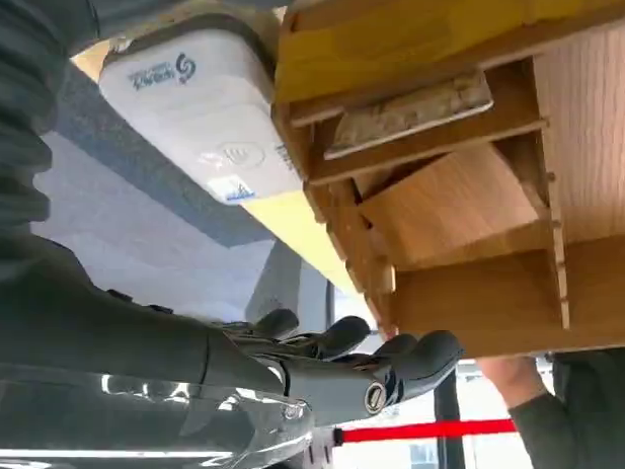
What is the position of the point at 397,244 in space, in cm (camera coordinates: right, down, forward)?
(5.8, 0.7, 29.4)

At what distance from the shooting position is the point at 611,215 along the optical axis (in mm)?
271

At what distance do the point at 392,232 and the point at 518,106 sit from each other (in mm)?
122

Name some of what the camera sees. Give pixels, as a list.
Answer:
- card (408,108)

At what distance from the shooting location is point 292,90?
20.0 cm

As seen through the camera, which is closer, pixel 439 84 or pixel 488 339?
pixel 439 84

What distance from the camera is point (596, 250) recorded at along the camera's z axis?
27.7 centimetres

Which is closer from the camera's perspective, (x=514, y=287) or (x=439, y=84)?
(x=439, y=84)

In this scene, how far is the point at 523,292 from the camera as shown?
0.925 feet

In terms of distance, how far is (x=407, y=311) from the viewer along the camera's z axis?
310mm

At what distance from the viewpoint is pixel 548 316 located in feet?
0.877

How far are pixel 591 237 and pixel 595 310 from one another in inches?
2.18

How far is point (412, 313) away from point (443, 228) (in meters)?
0.076

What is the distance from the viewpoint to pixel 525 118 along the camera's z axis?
0.589 feet

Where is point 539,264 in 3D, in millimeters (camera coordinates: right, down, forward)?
(154, 21, 287)

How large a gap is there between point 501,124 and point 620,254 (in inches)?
6.22

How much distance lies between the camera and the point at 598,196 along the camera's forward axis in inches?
10.40
